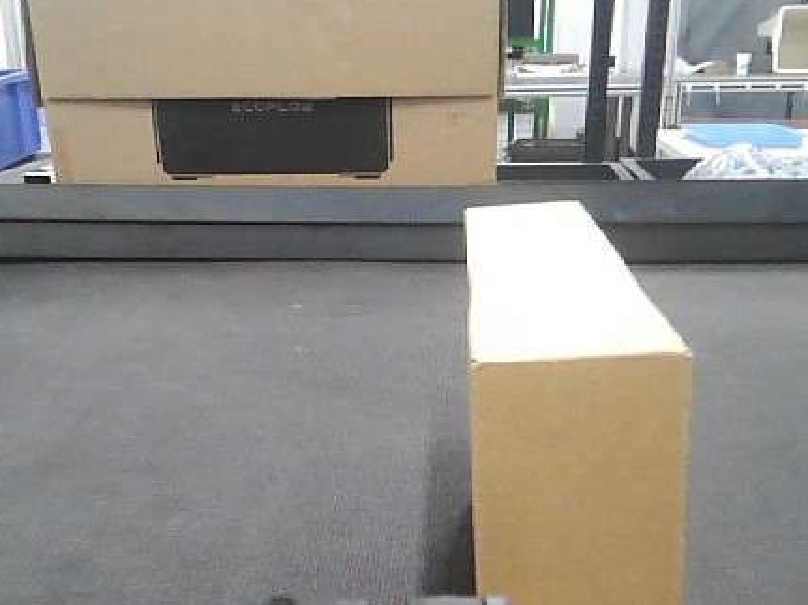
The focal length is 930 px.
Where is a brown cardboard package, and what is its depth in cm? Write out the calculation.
Position in the image: (582, 371)
Endpoints: (475, 518), (683, 513)
Size in pixels = sqrt((683 - 475)^2 + (518 - 513)^2) = 208 px
Real size ≈ 5.3 cm
Distance from the camera = focal length * real size / size in pixels = 930 * 5.3 / 208 = 23.7 cm
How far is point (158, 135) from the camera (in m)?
0.950
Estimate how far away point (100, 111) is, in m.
0.942
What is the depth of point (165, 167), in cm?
96.2
